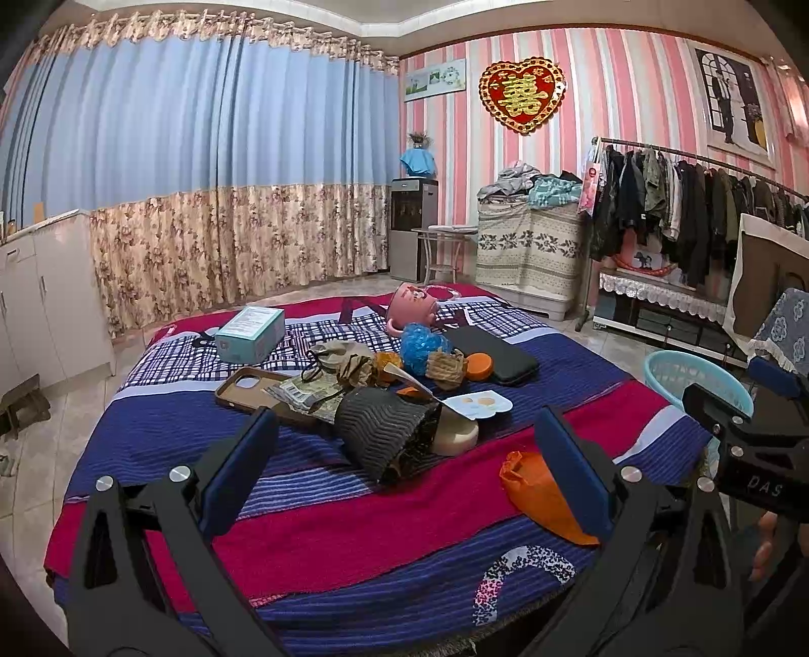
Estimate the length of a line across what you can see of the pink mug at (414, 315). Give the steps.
Real size ≈ 7.8 cm
Endpoints: (388, 305), (433, 323)
Apparent size = sqrt((433 - 388)^2 + (323 - 305)^2) = 48 px
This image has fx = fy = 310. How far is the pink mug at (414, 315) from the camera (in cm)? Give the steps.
Depth = focal length * real size / apparent size = 310 * 7.8 / 48 = 50.4 cm
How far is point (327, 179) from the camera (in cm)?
258.9
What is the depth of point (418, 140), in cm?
280.0
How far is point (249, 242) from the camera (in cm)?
224.7
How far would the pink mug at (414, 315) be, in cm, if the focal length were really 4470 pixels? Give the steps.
Depth = focal length * real size / apparent size = 4470 * 7.8 / 48 = 726.4 cm
